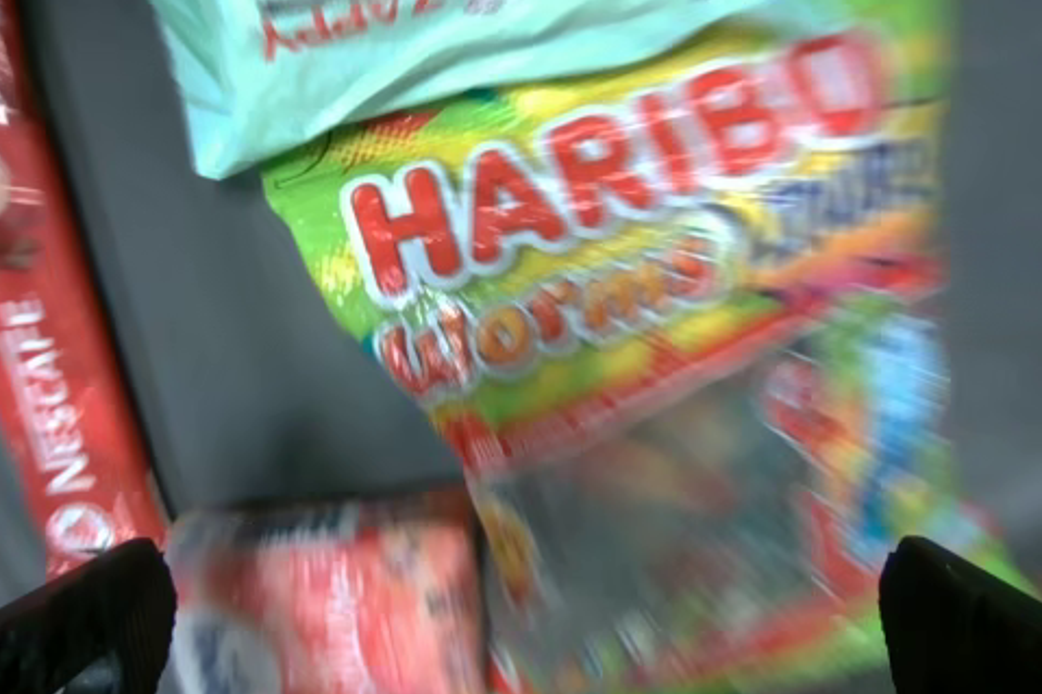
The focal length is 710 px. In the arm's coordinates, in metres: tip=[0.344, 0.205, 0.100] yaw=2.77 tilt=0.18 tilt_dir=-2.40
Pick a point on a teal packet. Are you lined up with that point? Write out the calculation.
Teal packet: pixel (331, 29)
Where the gripper would land: (504, 357)
Offset right in the image ~ -0.034 m
Offset up in the image ~ 0.075 m
Image right, in the arm's axes = (cos(yaw), sin(yaw)) = (cos(2.77), sin(2.77)) = (-0.932, 0.363)
Image up, in the arm's axes = (-sin(yaw), cos(yaw)) = (-0.363, -0.932)
Move = offset right * image right + offset up * image up = -0.034 * (-0.932, 0.363) + 0.075 * (-0.363, -0.932) = (0.004, -0.082) m
Goal = tip + move = (0.344, 0.205) + (0.004, -0.082) = (0.348, 0.123) m
Length of the move = sqrt(0.004**2 + (-0.082)**2) = 0.082 m
Lined up (within 0.02 m)? 0.082 >= 0.02, so no
